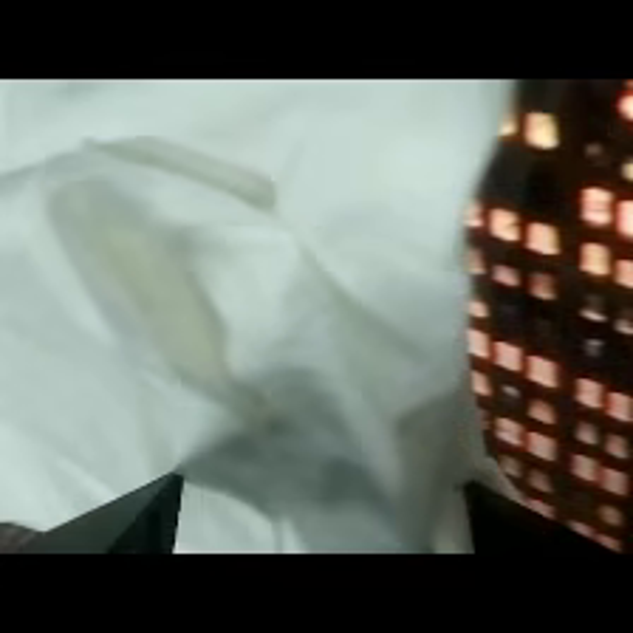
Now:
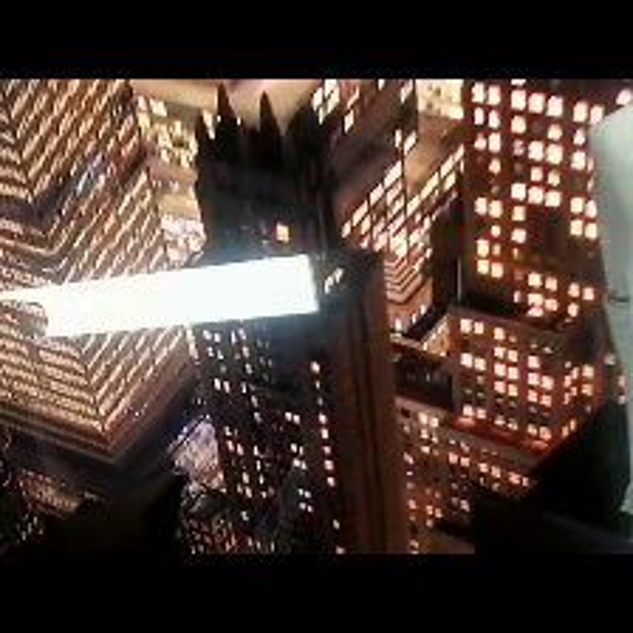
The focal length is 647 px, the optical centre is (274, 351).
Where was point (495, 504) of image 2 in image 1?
on the gripper
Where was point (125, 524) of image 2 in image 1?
on the gripper
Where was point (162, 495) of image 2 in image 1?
on the gripper
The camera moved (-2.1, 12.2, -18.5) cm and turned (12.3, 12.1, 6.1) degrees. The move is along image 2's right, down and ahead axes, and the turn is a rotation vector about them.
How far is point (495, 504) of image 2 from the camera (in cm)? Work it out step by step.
Same point in image 1: it moves with the camera, so can't triangulate
Depth by eye ≈ 17.0 cm
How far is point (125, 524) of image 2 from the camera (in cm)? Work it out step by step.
Same point in image 1: it moves with the camera, so can't triangulate
Depth by eye ≈ 15.3 cm
